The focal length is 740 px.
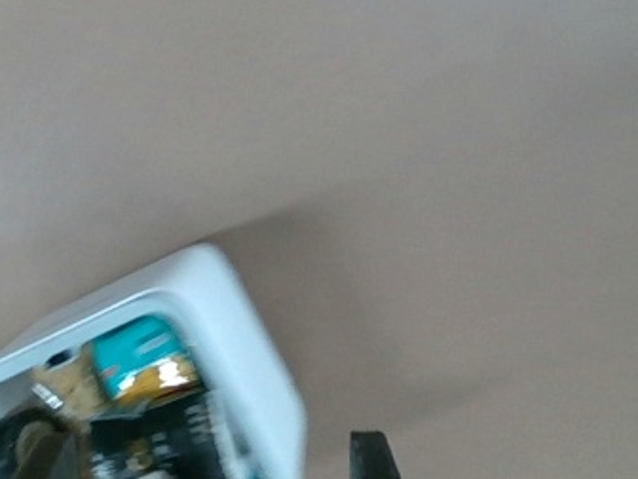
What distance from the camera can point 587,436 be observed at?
0.484 meters

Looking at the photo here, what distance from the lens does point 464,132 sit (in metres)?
0.439

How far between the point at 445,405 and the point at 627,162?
0.611 feet

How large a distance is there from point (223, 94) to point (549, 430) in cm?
29.5

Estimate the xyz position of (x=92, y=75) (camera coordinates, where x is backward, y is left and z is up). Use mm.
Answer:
(-438, 140, 101)

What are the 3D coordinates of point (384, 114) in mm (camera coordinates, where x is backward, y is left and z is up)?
(-438, -38, 74)

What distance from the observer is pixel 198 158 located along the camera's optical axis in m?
0.449

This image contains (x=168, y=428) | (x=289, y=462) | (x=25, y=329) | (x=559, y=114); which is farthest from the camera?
(x=25, y=329)

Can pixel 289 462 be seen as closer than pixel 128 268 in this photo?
Yes

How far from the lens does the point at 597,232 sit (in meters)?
0.452

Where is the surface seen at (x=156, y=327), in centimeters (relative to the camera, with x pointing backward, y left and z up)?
(-37.5, 8.4, -4.5)

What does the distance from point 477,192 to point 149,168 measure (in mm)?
201

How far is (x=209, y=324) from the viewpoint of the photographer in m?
0.361

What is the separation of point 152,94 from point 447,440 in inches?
11.40

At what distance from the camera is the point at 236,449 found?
36.3 centimetres

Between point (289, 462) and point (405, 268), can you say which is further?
point (405, 268)

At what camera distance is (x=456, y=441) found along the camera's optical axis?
49.1cm

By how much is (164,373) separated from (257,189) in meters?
0.132

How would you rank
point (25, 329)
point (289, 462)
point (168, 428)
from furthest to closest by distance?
point (25, 329) > point (289, 462) > point (168, 428)

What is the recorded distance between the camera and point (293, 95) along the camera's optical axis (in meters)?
0.437

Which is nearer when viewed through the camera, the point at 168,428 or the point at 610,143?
the point at 168,428

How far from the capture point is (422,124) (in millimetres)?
439
